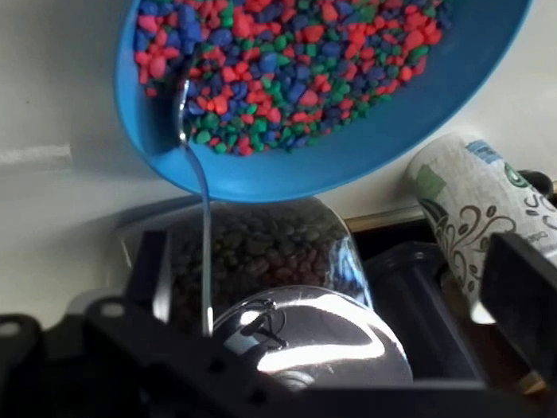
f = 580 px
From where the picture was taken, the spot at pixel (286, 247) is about 32 cm away.
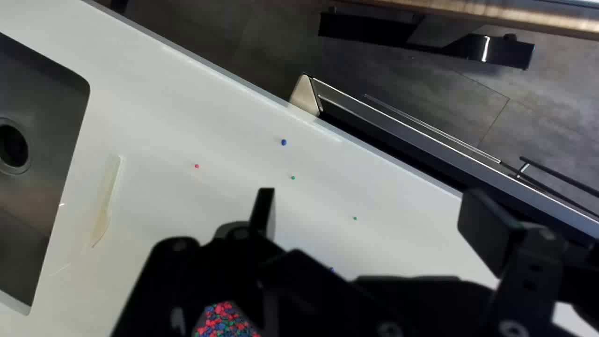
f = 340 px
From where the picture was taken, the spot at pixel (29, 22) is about 44 cm away.
